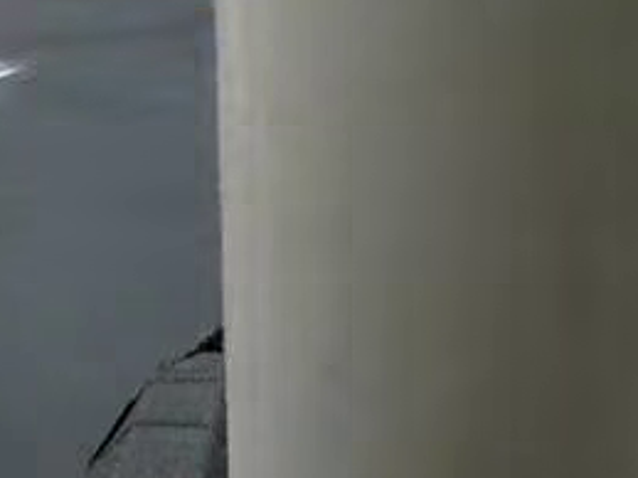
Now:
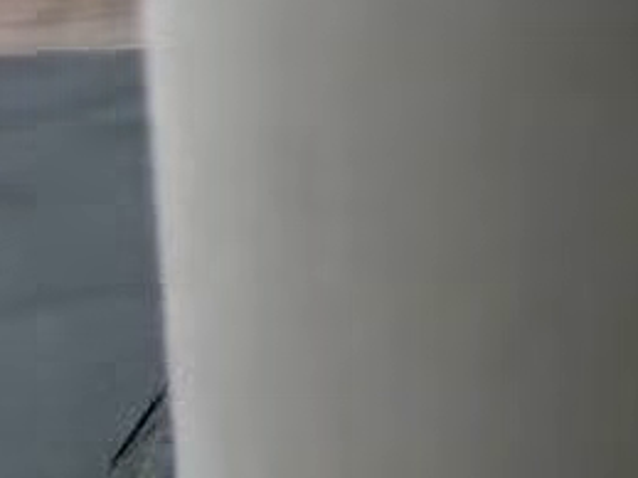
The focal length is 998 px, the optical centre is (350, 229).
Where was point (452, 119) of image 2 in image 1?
out of view
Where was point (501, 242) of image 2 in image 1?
out of view
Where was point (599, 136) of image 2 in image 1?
out of view
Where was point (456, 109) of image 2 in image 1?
out of view
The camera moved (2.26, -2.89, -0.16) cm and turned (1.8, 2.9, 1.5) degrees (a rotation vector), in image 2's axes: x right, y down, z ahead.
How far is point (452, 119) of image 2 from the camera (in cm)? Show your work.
Same point in image 1: out of view, so can't triangulate
Depth by eye ≈ 4.4 cm
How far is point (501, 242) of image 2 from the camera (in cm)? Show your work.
Same point in image 1: out of view, so can't triangulate
Depth by eye ≈ 4.6 cm
